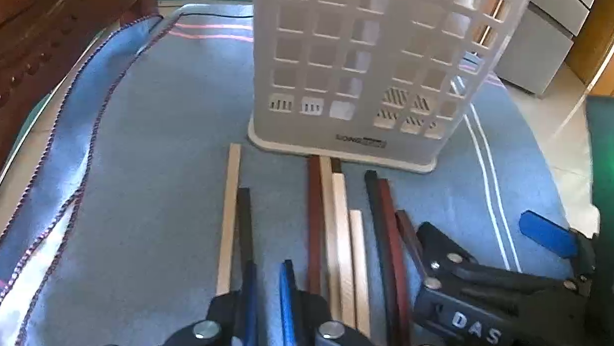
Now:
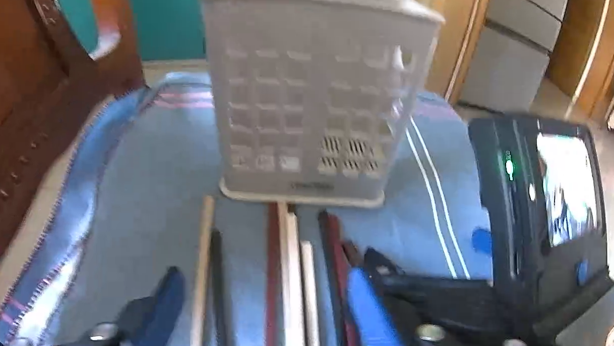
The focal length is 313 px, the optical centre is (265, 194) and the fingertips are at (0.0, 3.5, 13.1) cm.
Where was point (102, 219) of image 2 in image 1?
[99, 170]
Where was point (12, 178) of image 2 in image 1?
out of view
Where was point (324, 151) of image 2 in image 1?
[385, 101]
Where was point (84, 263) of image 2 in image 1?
[75, 228]
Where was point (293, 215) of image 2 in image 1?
[340, 174]
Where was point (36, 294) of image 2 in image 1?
[17, 270]
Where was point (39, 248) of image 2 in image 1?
[21, 208]
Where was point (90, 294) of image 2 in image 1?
[84, 271]
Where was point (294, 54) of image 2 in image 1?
out of view
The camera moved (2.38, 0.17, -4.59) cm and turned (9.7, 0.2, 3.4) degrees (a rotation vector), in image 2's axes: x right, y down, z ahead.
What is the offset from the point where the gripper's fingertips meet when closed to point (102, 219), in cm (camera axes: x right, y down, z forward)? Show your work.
In image 1: (99, 170)
Lens distortion: too large to triangulate
Estimated depth ≈ 21.7 cm
Right of the camera ≈ -12.6 cm
Down from the camera ≈ 1.9 cm
From the fingertips = (right, down, depth) - fingertips = (-12.6, 1.9, 21.7) - (0.0, 3.5, 13.1) = (-12.6, -1.6, 8.6) cm
Would the fingertips close on that exact spot? no
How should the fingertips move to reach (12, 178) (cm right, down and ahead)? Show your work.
In image 1: out of view, so can't triangulate
Estimated depth ≈ 14.6 cm
Right of the camera ≈ -15.6 cm
Down from the camera ≈ -1.0 cm
From the fingertips = (right, down, depth) - fingertips = (-15.6, -1.0, 14.6) - (0.0, 3.5, 13.1) = (-15.6, -4.5, 1.5) cm
Would the fingertips close on that exact spot? no
